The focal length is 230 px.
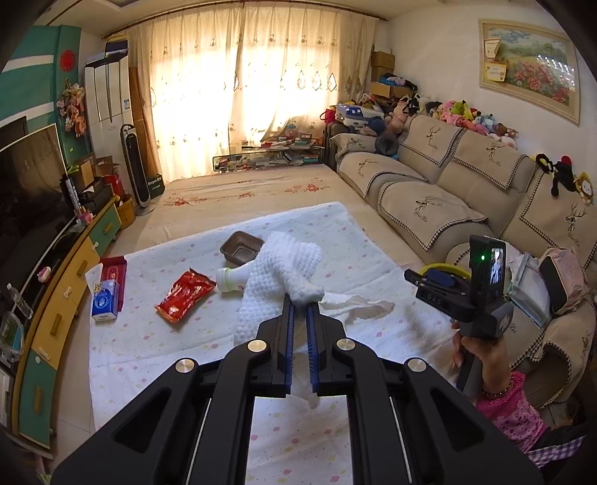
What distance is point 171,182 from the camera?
2.292 meters

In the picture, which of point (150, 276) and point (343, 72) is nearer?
point (150, 276)

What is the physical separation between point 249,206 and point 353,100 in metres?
2.034

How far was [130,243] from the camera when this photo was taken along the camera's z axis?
1.567 metres

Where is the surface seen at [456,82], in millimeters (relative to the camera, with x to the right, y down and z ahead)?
(1499, -1533, 1328)

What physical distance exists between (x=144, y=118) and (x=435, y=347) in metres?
3.087

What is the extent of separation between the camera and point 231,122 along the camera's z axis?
240.9cm

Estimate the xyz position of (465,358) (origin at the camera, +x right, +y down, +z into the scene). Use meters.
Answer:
(0.234, 0.155, 0.226)

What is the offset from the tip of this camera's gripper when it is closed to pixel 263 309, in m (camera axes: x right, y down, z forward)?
(-0.020, 0.003, 0.004)

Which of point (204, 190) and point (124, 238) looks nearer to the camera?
point (124, 238)

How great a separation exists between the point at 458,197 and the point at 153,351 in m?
1.849

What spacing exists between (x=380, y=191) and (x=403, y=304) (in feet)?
4.465

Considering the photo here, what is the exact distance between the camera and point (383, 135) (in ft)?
6.611

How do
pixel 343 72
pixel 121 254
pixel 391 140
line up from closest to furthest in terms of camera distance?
pixel 121 254 → pixel 391 140 → pixel 343 72

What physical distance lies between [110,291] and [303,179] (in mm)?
2034

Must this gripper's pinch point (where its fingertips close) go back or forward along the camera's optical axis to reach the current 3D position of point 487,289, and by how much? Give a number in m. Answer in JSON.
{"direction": "forward", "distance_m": 0.063}

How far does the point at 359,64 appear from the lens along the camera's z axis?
2.142m

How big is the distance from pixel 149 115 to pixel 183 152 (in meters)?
0.679

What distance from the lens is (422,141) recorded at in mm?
1714

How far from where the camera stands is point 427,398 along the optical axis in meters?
0.050

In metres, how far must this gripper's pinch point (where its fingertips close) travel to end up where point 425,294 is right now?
0.218

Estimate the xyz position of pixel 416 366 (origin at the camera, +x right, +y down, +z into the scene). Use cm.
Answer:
(4.2, 4.2, 6.4)

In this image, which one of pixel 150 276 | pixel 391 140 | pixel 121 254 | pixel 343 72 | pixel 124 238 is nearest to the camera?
pixel 150 276

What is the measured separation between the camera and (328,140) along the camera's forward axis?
7.828ft

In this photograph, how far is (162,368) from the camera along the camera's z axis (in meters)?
0.256

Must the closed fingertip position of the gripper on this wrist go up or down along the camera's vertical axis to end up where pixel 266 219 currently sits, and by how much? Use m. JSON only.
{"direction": "up", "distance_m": 0.094}
